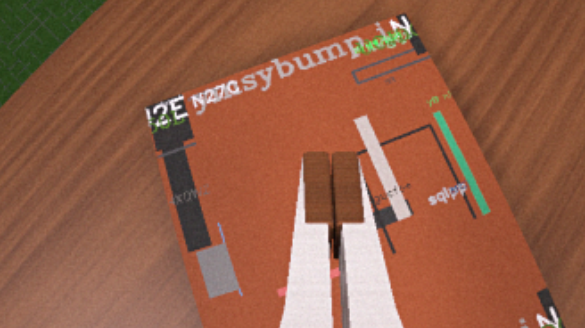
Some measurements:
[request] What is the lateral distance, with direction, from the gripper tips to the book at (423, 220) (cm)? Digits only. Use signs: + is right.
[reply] 5.3
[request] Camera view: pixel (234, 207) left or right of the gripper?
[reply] left
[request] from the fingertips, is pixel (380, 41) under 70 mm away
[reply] no
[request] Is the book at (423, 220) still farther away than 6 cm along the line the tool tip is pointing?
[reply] no
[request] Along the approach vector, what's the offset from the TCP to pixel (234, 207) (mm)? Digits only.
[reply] 61
